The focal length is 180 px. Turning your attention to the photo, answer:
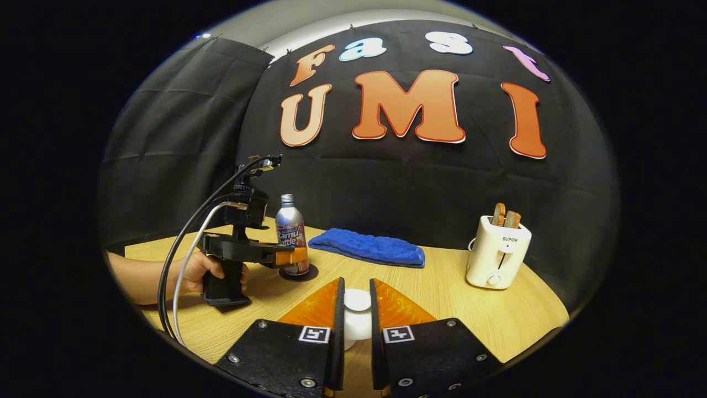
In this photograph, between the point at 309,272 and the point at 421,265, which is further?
the point at 421,265

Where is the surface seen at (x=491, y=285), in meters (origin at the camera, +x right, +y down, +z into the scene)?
(0.294, 0.201, 0.255)

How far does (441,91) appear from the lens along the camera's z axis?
1.302ft

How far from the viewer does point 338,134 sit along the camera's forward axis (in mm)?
594

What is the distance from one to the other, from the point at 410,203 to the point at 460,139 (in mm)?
279

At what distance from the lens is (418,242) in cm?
55.9

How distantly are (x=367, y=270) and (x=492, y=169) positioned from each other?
478mm

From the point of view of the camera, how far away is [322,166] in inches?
25.37

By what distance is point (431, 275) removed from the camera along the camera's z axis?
1.250 feet

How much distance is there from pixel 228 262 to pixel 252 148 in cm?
86.1

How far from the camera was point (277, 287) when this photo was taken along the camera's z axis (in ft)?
0.986

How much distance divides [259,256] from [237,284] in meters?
0.081

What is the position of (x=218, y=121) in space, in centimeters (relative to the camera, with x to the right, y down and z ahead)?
(-76.8, -52.0, 66.1)

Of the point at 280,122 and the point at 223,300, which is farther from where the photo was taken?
the point at 280,122

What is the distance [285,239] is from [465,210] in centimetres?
49.6

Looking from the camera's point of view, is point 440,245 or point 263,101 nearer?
point 440,245

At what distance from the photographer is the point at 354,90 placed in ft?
1.764

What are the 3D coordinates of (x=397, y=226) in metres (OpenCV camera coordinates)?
(0.142, 0.089, 0.576)

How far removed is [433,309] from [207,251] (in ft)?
1.249

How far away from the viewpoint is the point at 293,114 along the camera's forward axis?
2.249ft

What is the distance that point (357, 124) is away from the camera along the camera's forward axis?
0.556m

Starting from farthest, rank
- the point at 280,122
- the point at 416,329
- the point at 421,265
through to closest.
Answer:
the point at 280,122
the point at 421,265
the point at 416,329

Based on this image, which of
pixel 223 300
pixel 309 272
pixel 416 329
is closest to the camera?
pixel 416 329
